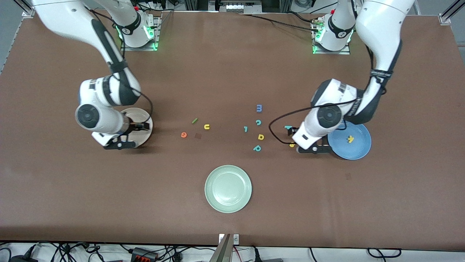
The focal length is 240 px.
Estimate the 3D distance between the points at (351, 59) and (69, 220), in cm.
152.1
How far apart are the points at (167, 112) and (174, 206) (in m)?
0.44
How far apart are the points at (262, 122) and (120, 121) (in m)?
0.62
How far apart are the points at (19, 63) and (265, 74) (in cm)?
128.9
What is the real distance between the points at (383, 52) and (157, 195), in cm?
95.9
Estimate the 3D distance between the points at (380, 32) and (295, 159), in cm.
60.7
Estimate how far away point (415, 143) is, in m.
1.09
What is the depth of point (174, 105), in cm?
116.0
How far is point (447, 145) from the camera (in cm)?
109.1
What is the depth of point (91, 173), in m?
1.05
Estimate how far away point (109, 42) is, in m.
0.69
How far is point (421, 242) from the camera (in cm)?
96.4
